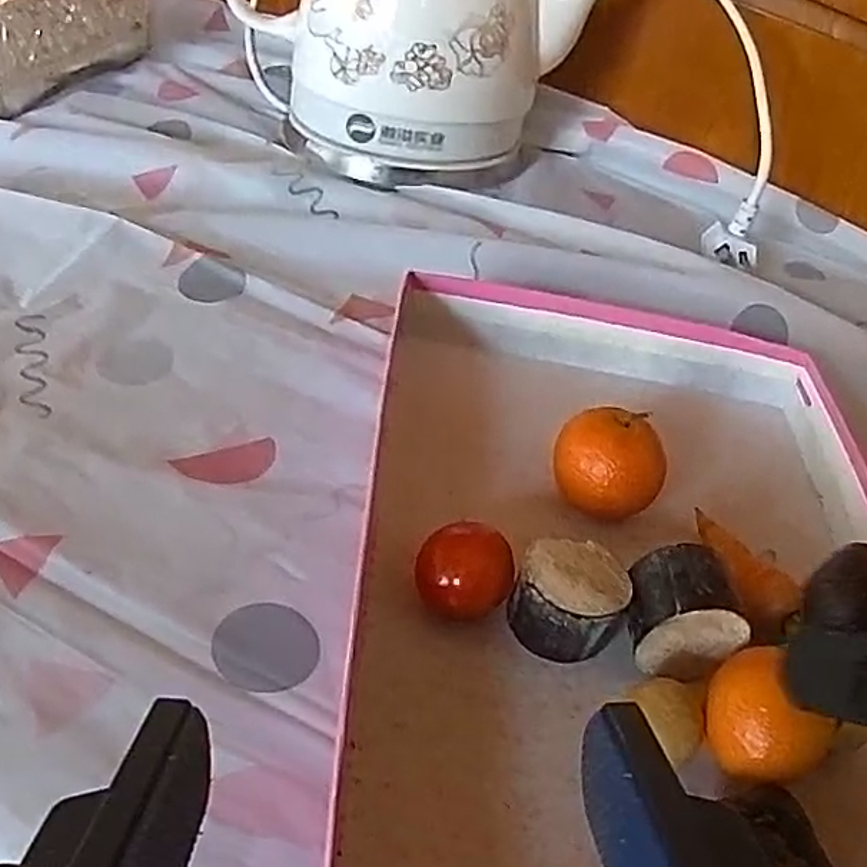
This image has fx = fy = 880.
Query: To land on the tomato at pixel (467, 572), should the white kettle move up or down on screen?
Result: down
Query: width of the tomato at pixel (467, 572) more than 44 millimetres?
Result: no
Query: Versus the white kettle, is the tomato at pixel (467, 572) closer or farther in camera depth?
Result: closer
